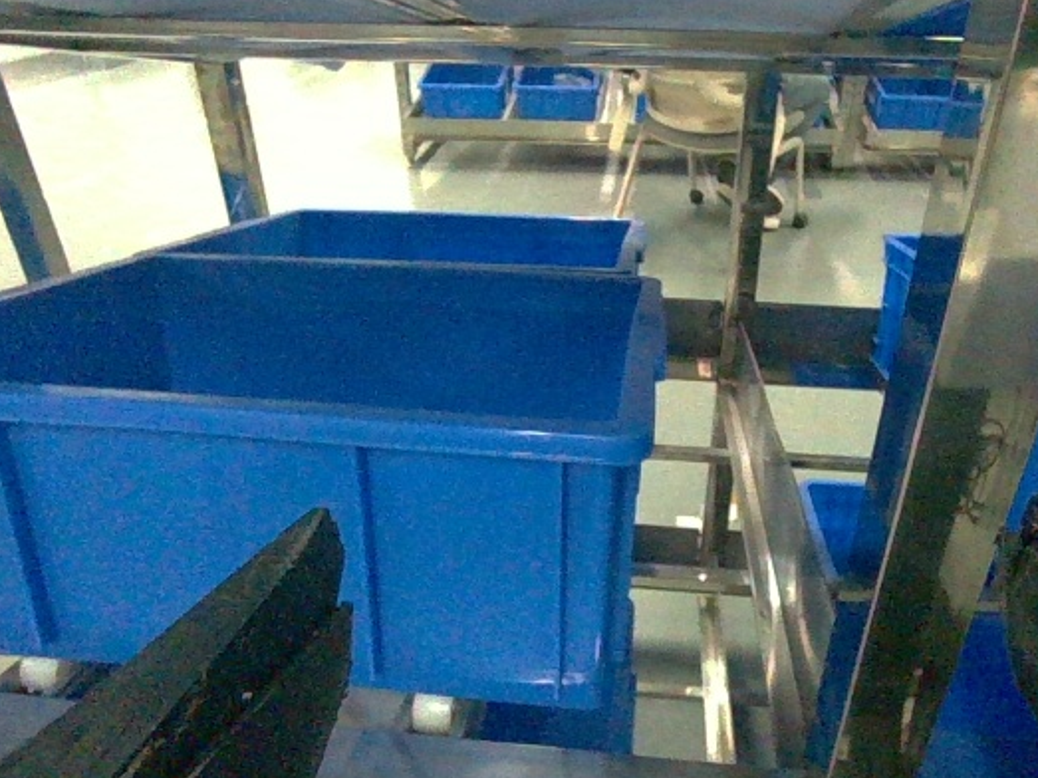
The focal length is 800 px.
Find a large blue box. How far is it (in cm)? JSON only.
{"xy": [316, 235], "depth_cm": 105.4}
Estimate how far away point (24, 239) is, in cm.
100.9
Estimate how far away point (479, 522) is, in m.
0.39
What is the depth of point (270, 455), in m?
0.39
